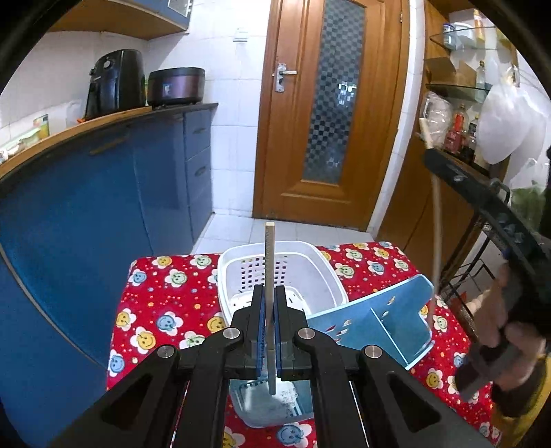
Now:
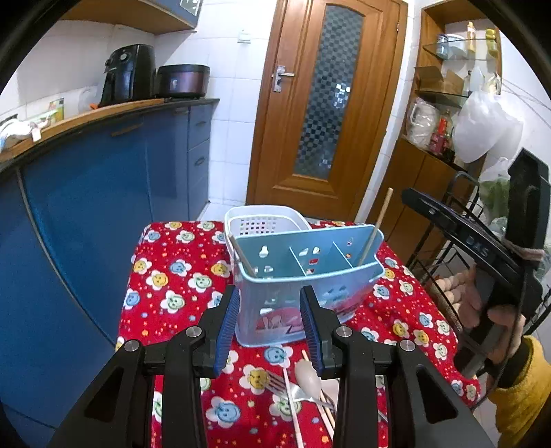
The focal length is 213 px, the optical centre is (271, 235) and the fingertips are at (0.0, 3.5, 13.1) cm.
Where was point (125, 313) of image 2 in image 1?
[110, 380]
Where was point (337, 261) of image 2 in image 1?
[373, 330]
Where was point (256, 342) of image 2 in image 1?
[265, 420]
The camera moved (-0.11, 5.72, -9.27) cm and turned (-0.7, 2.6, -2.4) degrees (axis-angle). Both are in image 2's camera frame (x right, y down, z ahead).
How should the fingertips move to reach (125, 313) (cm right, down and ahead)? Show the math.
Match in image 1: (110, 380)
Lens distortion: too large to triangulate
Depth ≈ 24.8 cm
Right of the camera ≈ -21.8 cm
Down from the camera ≈ 11.7 cm
Offset = (right, down, depth) - fingertips = (-21.8, 11.7, 24.8) - (0.0, 3.5, 13.1) = (-21.8, 8.2, 11.7) cm
Would the fingertips close on that exact spot? no
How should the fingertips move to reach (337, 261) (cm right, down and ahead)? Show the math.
Match in image 1: (373, 330)
Lens distortion: too large to triangulate
Depth ≈ 25.8 cm
Right of the camera ≈ 8.3 cm
Down from the camera ≈ 3.3 cm
Offset = (right, down, depth) - fingertips = (8.3, 3.3, 25.8) - (0.0, 3.5, 13.1) = (8.3, -0.2, 12.7) cm
Would the fingertips close on that exact spot? no
